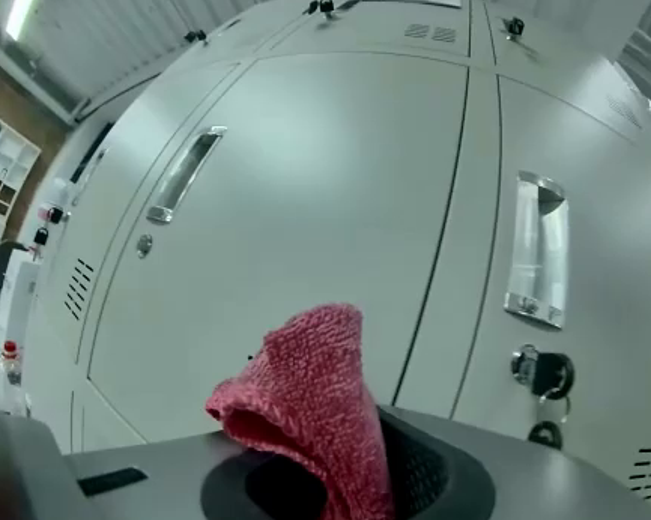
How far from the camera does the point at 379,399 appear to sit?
3.92 inches

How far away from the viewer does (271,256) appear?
144 millimetres

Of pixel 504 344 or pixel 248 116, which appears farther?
pixel 248 116

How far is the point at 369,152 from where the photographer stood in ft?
0.52

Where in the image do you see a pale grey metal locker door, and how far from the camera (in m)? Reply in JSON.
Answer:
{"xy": [313, 188], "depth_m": 0.155}

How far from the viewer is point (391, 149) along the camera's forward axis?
15.4 cm

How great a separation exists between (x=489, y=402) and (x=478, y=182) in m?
0.14

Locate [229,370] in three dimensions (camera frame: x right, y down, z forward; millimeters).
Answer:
(-60, 64, 124)

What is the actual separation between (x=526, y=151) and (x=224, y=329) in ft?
0.83

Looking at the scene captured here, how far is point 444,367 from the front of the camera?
0.10 meters

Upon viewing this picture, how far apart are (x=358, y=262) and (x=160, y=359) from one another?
0.15 meters

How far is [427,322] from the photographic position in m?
0.11

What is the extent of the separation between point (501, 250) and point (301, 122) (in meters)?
0.18

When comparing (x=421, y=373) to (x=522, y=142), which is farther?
(x=522, y=142)

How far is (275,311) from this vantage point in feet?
0.43

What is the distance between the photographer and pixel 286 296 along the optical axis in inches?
5.18

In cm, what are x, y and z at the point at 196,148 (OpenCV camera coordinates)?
(-13.0, -11.4, 21.1)

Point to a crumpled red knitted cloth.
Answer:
(313, 399)

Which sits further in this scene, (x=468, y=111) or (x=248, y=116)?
(x=248, y=116)
